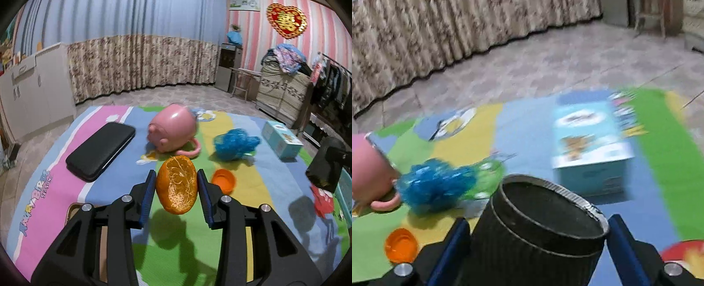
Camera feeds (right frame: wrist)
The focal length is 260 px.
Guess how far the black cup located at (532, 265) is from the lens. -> Close to 8.7 centimetres.
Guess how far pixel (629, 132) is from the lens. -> Close to 31.4 centimetres.
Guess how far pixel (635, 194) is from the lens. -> Close to 24.0 centimetres.
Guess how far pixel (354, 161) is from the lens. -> Close to 27.7 centimetres.
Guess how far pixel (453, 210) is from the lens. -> Close to 26.9 centimetres.
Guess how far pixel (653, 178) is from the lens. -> Close to 25.1 centimetres.
